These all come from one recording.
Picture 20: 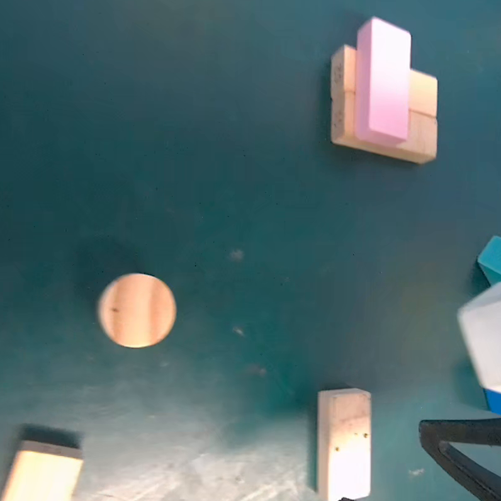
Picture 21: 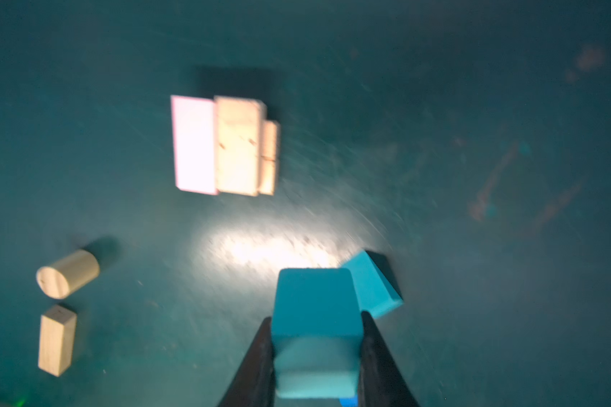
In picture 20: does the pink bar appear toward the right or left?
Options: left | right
right
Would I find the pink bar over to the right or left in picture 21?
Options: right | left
left
